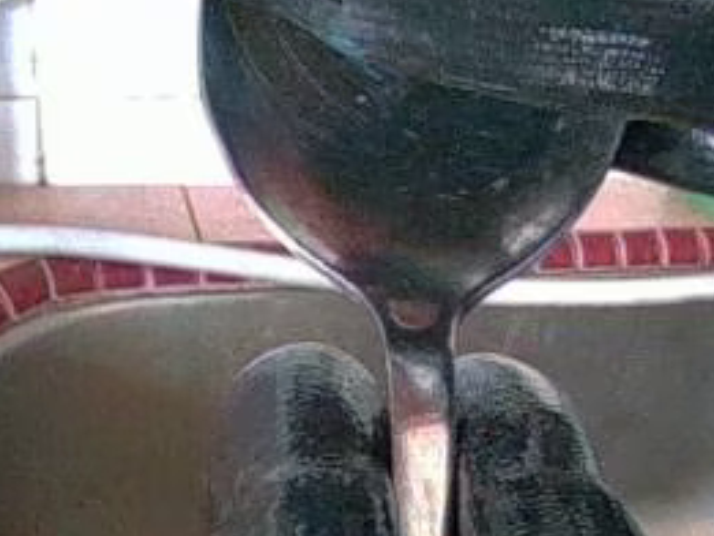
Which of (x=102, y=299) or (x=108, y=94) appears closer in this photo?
(x=102, y=299)

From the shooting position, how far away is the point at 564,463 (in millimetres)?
80

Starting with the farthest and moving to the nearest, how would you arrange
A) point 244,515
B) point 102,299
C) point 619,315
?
point 619,315 → point 102,299 → point 244,515

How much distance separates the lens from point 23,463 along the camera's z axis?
36.9 cm

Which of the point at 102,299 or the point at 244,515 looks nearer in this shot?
the point at 244,515

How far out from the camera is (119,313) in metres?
0.390

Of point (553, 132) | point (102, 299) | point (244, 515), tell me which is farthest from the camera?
point (102, 299)

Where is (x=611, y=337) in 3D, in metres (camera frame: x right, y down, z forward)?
(0.102, 0.028, 0.447)

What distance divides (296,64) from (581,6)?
30 mm

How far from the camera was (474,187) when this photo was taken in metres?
0.097

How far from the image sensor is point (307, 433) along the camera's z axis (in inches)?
3.33

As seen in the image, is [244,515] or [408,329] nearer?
[244,515]

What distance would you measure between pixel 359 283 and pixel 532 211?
16mm

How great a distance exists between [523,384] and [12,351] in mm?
295

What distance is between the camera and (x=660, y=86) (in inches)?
3.05

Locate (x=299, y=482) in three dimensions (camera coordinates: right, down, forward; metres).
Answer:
(-0.004, 0.015, 0.076)

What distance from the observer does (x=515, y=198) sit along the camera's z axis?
97 millimetres

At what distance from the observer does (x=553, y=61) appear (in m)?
0.079

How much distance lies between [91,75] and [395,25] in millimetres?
383

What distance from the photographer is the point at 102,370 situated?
0.390 meters

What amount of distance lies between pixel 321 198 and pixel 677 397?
0.399m

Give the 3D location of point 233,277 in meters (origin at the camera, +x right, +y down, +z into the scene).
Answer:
(-0.045, 0.004, 0.403)
